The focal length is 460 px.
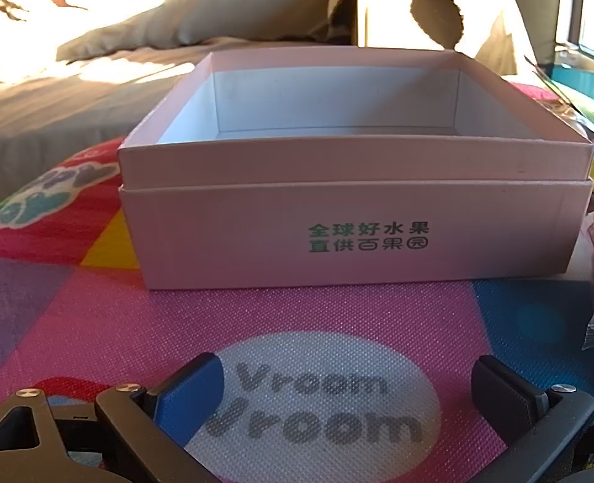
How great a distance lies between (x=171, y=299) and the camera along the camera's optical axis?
7.85 inches

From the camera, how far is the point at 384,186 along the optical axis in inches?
6.80

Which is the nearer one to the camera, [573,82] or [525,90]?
[525,90]

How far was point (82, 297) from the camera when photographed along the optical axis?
0.20 meters

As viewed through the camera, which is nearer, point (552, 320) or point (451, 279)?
point (552, 320)

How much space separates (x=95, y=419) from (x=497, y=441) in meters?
0.12

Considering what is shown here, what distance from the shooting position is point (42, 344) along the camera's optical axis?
0.17m

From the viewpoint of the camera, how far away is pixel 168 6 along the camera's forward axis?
46.78 inches

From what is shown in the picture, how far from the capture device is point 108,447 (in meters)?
0.09

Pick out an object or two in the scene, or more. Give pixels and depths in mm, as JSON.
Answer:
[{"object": "sofa", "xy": [34, 50], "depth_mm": 1259}]

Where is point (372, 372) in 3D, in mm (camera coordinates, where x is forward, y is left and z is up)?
(160, -27, -47)

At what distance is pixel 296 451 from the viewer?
13.3cm

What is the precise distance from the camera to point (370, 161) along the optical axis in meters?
0.17

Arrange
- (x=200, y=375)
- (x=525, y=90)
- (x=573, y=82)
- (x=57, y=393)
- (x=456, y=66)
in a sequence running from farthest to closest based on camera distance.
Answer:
(x=573, y=82) → (x=525, y=90) → (x=456, y=66) → (x=57, y=393) → (x=200, y=375)

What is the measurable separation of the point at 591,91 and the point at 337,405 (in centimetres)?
137.6

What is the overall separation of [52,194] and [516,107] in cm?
29.9

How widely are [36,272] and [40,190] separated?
0.10 metres

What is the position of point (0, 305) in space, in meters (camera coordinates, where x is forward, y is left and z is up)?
(0.192, 0.147, -0.030)
